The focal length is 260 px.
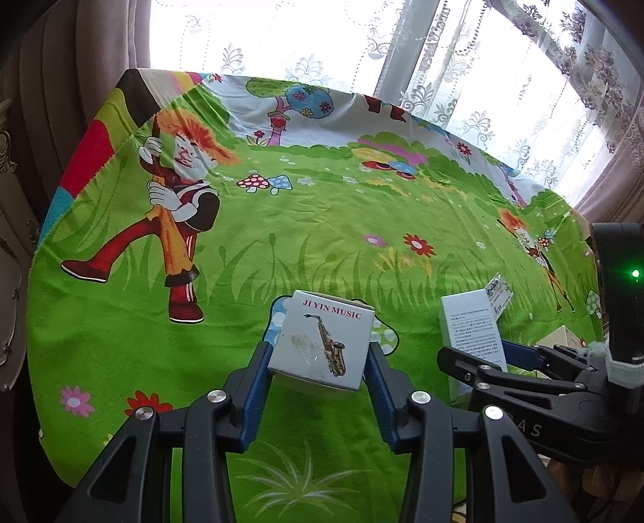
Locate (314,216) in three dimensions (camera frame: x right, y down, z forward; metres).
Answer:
(-0.008, -0.046, 0.261)

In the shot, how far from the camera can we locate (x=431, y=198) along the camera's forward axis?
1.191 feet

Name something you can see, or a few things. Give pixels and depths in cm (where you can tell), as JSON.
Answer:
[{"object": "pale cabinet", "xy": [6, 226]}, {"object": "green cartoon tablecloth", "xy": [321, 210], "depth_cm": 27.1}, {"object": "tall box", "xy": [471, 325], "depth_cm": 16.5}]

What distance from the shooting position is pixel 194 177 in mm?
247

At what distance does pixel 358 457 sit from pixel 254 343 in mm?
104

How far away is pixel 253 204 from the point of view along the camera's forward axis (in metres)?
0.254

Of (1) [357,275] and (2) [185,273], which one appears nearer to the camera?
(2) [185,273]

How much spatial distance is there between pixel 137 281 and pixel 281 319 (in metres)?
0.113

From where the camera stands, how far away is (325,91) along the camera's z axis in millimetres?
435

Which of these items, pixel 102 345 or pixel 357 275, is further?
pixel 357 275

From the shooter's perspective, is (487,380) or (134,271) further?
(134,271)

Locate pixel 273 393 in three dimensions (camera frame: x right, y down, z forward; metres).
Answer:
(-0.031, 0.083, 0.144)

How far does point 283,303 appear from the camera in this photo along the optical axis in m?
0.189

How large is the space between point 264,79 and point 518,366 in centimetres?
58.3

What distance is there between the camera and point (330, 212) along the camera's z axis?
0.272 m

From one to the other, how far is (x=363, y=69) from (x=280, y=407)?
0.666 metres

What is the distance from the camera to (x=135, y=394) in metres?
0.106

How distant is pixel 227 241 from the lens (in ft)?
0.705
